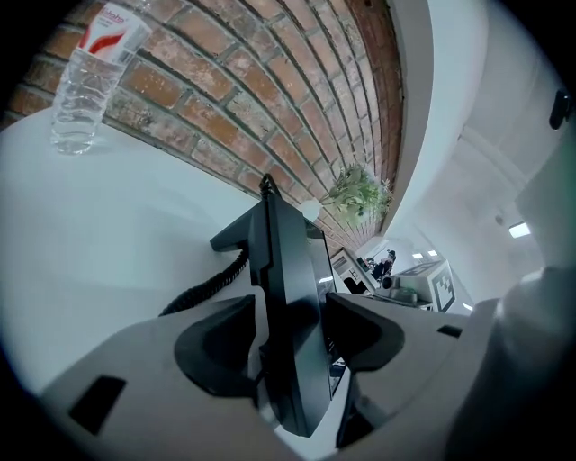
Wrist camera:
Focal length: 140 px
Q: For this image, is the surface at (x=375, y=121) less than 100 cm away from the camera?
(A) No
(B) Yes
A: (B)
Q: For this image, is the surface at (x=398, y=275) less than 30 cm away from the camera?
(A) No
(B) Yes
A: (B)
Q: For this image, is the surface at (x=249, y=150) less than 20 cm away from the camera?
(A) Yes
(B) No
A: (B)
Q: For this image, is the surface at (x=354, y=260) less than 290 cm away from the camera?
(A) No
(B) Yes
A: (B)
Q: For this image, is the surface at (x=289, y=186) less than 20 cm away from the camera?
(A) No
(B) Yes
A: (A)
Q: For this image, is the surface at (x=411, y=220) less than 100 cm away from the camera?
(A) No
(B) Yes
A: (A)
